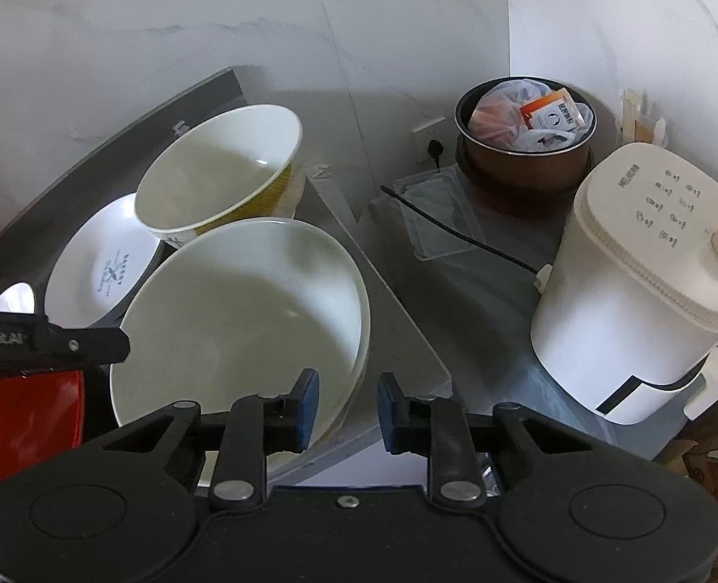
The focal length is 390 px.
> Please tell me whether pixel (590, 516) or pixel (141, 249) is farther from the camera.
pixel (141, 249)
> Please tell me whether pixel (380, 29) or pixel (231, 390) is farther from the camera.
pixel (380, 29)
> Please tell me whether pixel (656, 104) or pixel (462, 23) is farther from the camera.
pixel (462, 23)
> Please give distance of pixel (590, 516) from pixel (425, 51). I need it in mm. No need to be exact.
738
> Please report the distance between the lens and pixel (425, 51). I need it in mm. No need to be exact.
603
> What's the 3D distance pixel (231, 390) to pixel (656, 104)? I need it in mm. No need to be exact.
696
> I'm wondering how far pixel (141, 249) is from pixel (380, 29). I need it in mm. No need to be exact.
509
